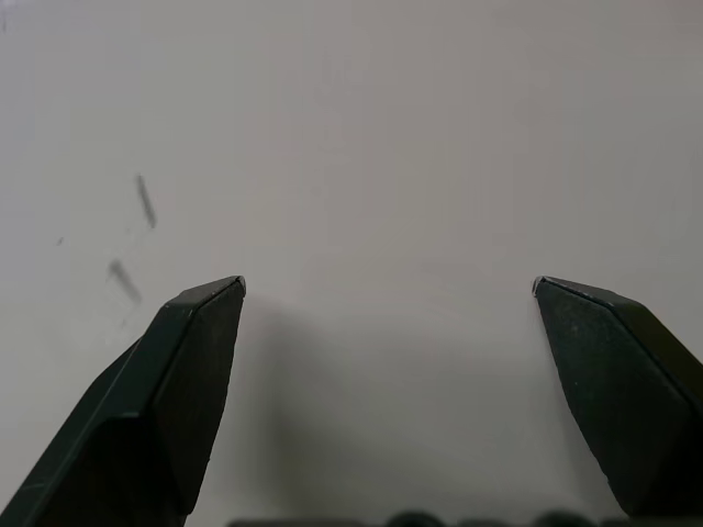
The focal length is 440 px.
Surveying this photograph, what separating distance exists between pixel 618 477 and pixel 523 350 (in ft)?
0.107

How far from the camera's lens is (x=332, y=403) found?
9.8cm

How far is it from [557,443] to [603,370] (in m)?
0.024

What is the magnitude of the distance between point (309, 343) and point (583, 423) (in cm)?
6.1

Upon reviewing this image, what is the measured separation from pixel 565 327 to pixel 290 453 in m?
0.063

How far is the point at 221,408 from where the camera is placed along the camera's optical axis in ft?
0.267

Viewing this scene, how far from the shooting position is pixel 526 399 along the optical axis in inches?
3.71

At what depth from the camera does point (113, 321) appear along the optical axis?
121 millimetres

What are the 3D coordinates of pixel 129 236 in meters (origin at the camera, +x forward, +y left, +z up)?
(0.136, 0.071, 0.009)

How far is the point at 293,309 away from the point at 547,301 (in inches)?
2.37

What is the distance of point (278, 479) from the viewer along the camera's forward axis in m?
0.089

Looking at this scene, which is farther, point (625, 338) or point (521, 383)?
point (521, 383)

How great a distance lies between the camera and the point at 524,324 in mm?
101

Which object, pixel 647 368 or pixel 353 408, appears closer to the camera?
pixel 647 368

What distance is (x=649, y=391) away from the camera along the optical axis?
0.211 ft

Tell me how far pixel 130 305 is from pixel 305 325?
0.174ft

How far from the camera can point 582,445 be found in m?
0.089

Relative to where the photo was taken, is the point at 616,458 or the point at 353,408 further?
the point at 353,408

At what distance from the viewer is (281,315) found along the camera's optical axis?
0.111m

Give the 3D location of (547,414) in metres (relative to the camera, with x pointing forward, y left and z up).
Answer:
(0.092, -0.042, -0.032)

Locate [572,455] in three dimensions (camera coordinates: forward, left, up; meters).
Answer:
(0.088, -0.046, -0.039)
